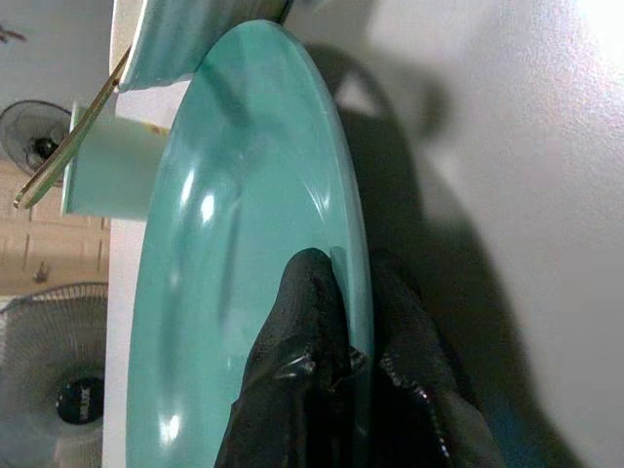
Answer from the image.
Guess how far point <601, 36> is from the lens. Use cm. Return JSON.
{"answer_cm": 6.7}
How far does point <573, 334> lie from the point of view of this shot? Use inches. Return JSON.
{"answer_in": 2.7}
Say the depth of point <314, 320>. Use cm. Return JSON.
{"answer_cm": 6.6}
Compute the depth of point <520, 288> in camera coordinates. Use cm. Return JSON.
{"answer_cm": 7.7}
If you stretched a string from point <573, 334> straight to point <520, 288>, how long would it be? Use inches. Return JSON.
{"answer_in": 0.5}
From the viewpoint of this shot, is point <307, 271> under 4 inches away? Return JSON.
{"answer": true}
